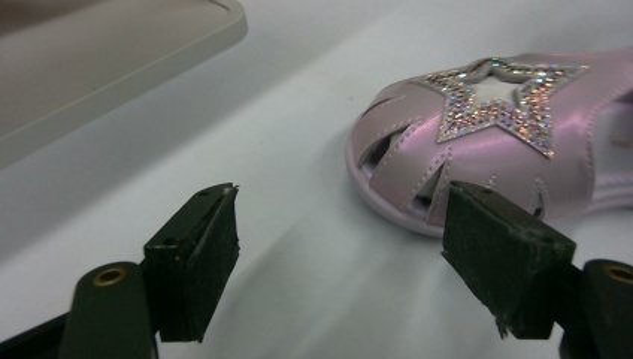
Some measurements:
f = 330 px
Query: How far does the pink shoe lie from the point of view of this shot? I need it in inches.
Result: The pink shoe sits about 3.9 in away.
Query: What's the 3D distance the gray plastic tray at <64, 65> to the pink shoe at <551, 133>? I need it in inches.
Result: The distance is about 9.1 in.
